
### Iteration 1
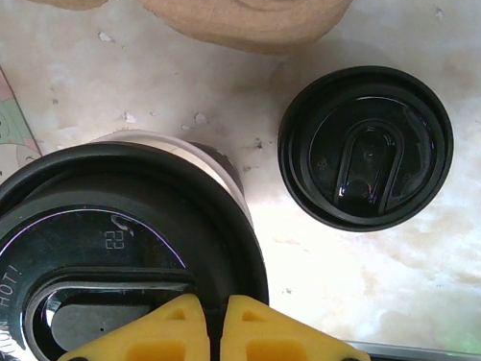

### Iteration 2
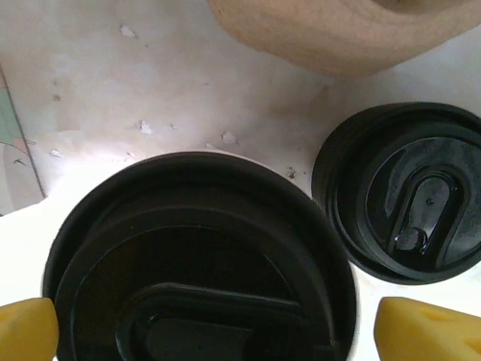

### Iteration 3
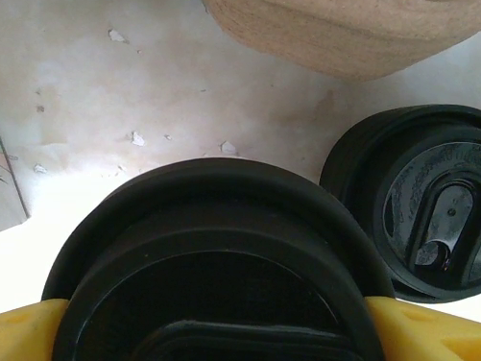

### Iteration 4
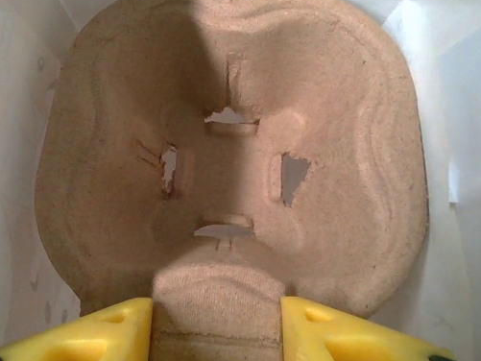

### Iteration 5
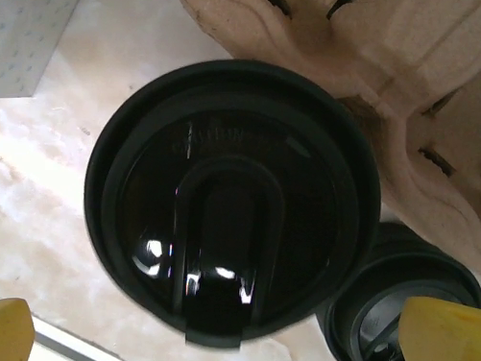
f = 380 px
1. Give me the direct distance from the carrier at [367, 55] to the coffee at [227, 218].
My estimate is 7.9cm.
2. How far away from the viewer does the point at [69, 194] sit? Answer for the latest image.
That's 22.2cm.
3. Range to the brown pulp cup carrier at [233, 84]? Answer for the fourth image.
13.3cm from the camera.
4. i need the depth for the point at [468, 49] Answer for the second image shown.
That's 20.8cm.
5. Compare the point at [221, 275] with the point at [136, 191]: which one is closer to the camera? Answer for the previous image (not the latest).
The point at [221, 275] is nearer the lens.
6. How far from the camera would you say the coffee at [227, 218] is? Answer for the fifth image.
10.2cm or so.
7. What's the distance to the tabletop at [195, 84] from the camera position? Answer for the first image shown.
That's 23.7cm.
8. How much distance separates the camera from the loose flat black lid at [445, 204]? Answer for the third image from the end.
About 16.1cm from the camera.
